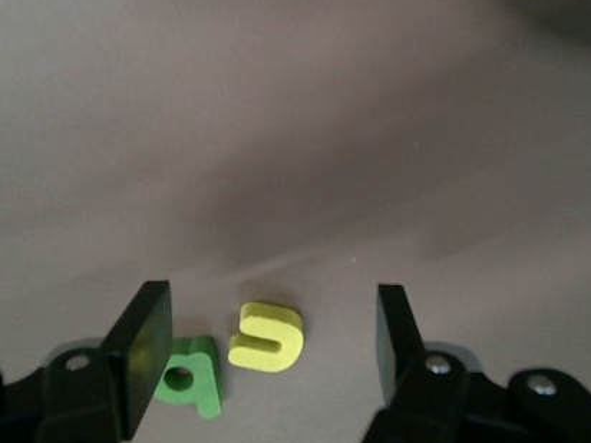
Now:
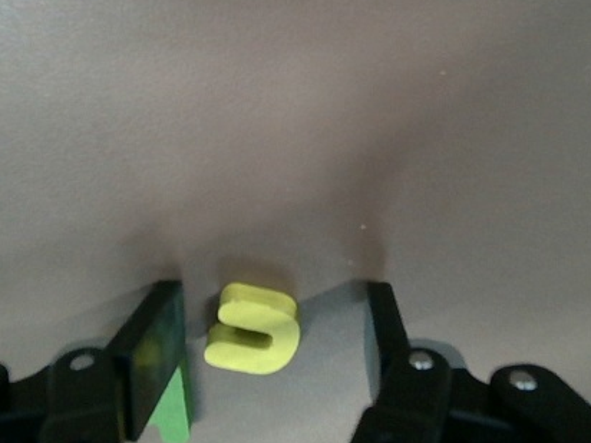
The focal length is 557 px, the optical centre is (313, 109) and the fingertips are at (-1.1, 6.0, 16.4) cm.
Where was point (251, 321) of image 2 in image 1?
[265, 332]
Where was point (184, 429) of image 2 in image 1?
[216, 405]
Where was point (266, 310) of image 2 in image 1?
[276, 323]
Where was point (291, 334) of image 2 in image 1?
[297, 341]
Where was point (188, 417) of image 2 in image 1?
[219, 396]
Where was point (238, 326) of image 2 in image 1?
[255, 335]
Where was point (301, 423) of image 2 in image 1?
[303, 411]
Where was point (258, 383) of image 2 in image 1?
[270, 378]
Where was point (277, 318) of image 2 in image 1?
[285, 329]
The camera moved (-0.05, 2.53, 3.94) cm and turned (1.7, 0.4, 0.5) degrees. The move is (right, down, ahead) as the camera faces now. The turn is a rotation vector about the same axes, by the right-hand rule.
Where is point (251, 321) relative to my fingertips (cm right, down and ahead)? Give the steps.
Match in image 1: (265, 332)
Lens distortion: small
Without the rotation = (265, 332) rotated by (-1.7, -0.4, -0.5) degrees = (263, 352)
Disparity in y = 352 - 321 = 31 px
Pixels from centre = 352 - 109 = 243 px
Depth = (focal length · move down - pixels from centre · move ahead) / disparity = (557 · 2.53 - 243 · 3.94) / 31 = (1409.21 - 957.42) / 31 = 451.79 / 31 = 14.6 cm
Right of the camera = (x - centre x) · depth / focal length = (251 - 313) · 14.6 / 557 = -1.6 cm
Down from the camera = (y - centre y) · depth / focal length = (321 - 109) · 14.6 / 557 = 5.6 cm
From the fingertips = (right, down, depth) - fingertips = (-1.6, 5.6, 14.6) - (-1.1, 6.0, 16.4) = (-0.5, -0.4, -1.8) cm
Between the fingers? yes
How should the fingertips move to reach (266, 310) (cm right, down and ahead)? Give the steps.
Match in image 1: (276, 323)
Lens distortion: small
Without the rotation = (276, 323) rotated by (-1.7, -0.4, -0.5) degrees = (274, 343)
Disparity in y = 343 - 310 = 33 px
Pixels from centre = 343 - 109 = 234 px
Depth = (focal length · move down - pixels from centre · move ahead) / disparity = (557 · 2.53 - 234 · 3.94) / 33 = (1409.21 - 921.96) / 33 = 487.25 / 33 = 14.8 cm
Right of the camera = (x - centre x) · depth / focal length = (266 - 313) · 14.8 / 557 = -1.2 cm
Down from the camera = (y - centre y) · depth / focal length = (310 - 109) · 14.8 / 557 = 5.3 cm
From the fingertips = (right, down, depth) - fingertips = (-1.2, 5.3, 14.8) - (-1.1, 6.0, 16.4) = (-0.1, -0.7, -1.6) cm
Between the fingers? yes
